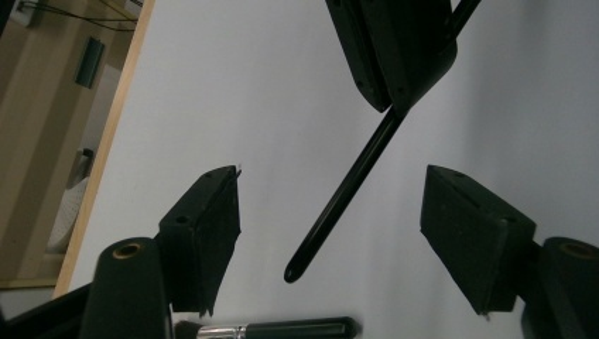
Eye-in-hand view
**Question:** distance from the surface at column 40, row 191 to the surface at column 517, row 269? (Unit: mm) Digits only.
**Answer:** 1512

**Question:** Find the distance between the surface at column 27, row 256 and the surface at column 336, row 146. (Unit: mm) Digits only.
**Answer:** 1437

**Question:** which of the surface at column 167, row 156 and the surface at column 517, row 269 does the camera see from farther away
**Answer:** surface at column 167, row 156

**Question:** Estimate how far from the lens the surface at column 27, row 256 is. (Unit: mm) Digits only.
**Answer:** 1136

